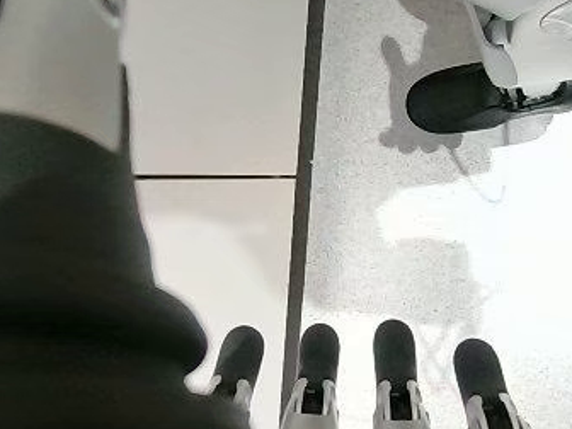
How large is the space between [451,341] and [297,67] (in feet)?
1.170

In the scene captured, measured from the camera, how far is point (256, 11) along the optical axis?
1.528ft

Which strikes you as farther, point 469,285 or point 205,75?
point 469,285

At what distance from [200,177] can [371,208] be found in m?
0.276

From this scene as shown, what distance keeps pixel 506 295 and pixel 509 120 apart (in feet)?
0.642

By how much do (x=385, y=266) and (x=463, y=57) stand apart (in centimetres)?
25.3

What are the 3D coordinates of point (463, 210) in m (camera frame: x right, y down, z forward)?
(0.204, -0.004, 0.593)

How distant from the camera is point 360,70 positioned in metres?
0.628

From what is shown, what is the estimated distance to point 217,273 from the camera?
45.2 cm

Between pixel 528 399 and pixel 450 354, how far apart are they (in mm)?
97

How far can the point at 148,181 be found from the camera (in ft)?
1.204

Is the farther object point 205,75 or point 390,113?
point 390,113

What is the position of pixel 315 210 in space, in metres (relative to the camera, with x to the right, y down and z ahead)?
(0.037, -0.004, 0.659)

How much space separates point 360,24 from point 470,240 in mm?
281

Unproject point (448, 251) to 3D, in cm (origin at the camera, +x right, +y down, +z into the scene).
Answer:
(19.0, 4.4, 60.4)

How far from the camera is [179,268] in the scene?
40.4 centimetres

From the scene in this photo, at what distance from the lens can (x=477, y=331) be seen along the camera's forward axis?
23.49 inches

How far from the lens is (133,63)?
0.341 meters

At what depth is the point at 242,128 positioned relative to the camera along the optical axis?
18.38 inches

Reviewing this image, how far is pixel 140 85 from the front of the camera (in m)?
0.348
